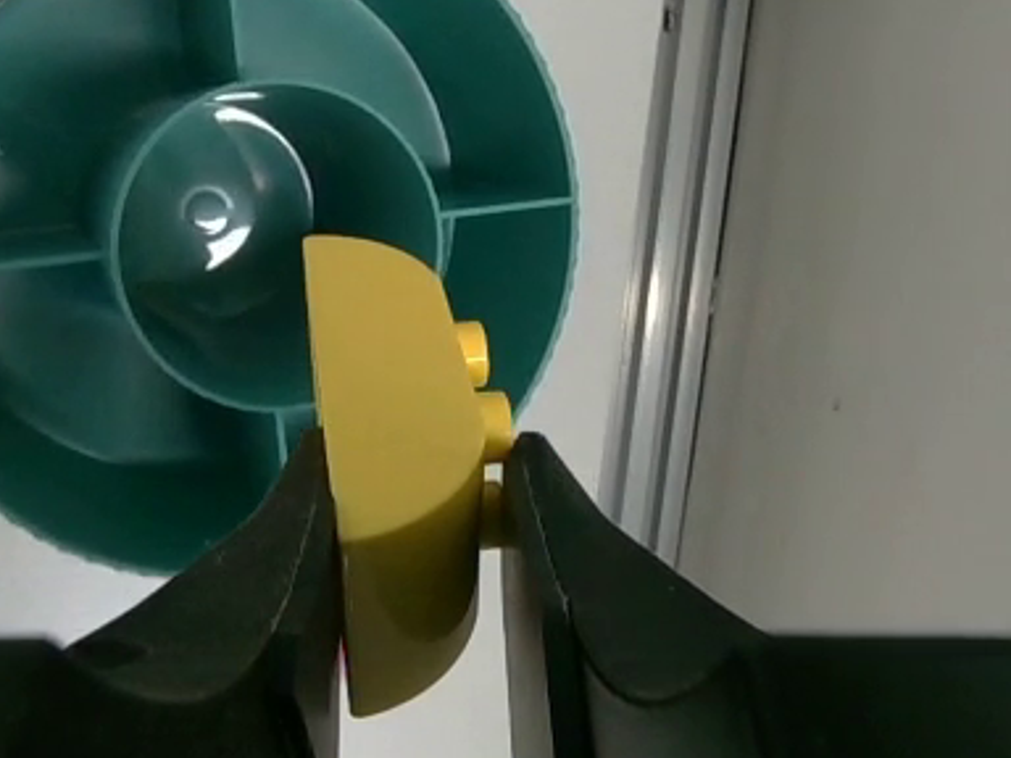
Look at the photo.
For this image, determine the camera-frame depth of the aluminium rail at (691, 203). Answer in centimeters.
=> The distance between the lens and the aluminium rail at (691, 203) is 38.3cm.
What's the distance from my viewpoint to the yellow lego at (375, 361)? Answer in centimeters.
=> Measured from the camera, the yellow lego at (375, 361) is 13.3cm away.
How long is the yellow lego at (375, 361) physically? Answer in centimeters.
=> In real life, the yellow lego at (375, 361) is about 5.6cm long.
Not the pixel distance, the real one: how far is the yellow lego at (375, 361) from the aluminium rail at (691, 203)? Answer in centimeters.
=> Taking depth into account, the yellow lego at (375, 361) and the aluminium rail at (691, 203) are 27.2cm apart.
